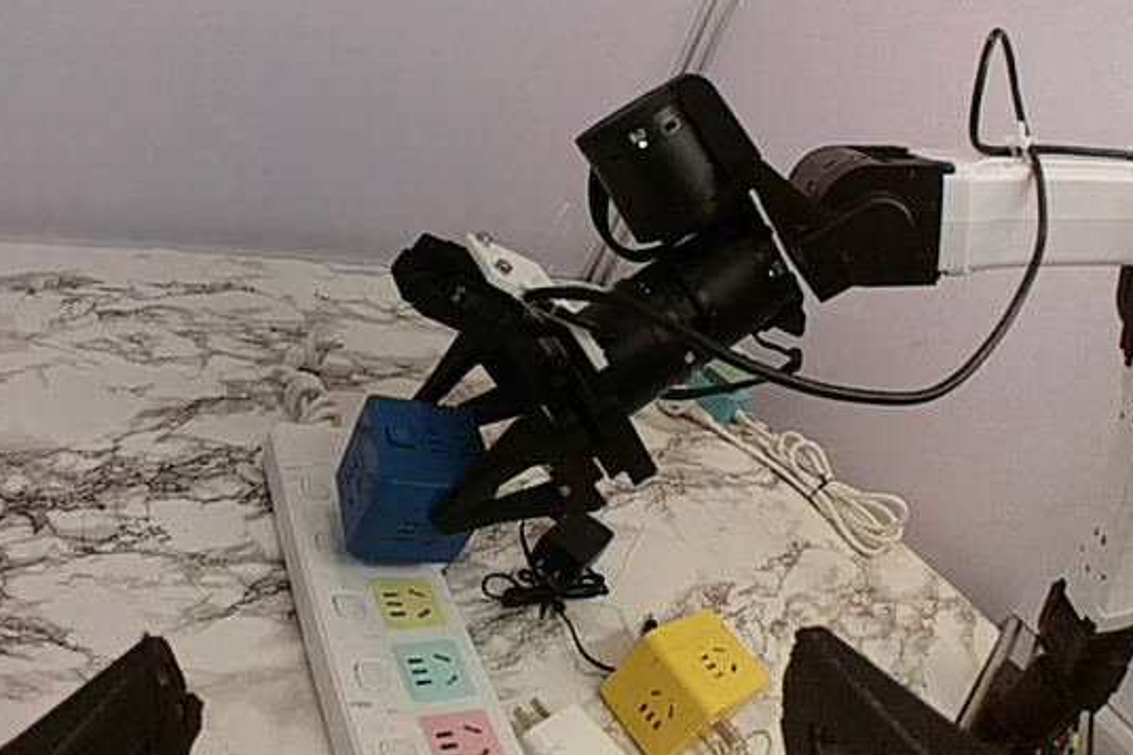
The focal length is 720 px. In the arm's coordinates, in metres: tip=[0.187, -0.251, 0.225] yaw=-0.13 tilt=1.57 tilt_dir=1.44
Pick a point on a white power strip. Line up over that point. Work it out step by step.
White power strip: pixel (419, 732)
Spot straight below the gripper: below the image
Gap right in the image ≈ 0.045 m
Gap up in the image ≈ 0.111 m
Image right, in the arm's axes = (cos(yaw), sin(yaw)) = (cos(-0.13), sin(-0.13)) = (0.992, -0.130)
Image up, in the arm's axes = (-sin(yaw), cos(yaw)) = (0.130, 0.992)
Move = gap right * image right + gap up * image up = 0.045 * (0.992, -0.130) + 0.111 * (0.130, 0.992) = (0.059, 0.104) m
New position = tip + move = (0.187, -0.251) + (0.059, 0.104) = (0.246, -0.147) m
Length of the move = sqrt(0.059^2 + 0.104^2) = 0.120 m
Lined up before the move (within 0.02 m)? 0.120 >= 0.02, so no
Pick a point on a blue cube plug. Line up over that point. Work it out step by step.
Blue cube plug: pixel (411, 451)
Spot straight below the gripper: below the image
Gap right in the image ≈ 0.008 m
Gap up in the image ≈ 0.207 m
Image right, in the arm's axes = (cos(yaw), sin(yaw)) = (cos(-0.13), sin(-0.13)) = (0.992, -0.130)
Image up, in the arm's axes = (-sin(yaw), cos(yaw)) = (0.130, 0.992)
Move = gap right * image right + gap up * image up = 0.008 * (0.992, -0.130) + 0.207 * (0.130, 0.992) = (0.035, 0.204) m
New position = tip + move = (0.187, -0.251) + (0.035, 0.204) = (0.222, -0.047) m
Length of the move = sqrt(0.035^2 + 0.204^2) = 0.207 m
Lined up before the move (within 0.02 m)? 0.207 >= 0.02, so no
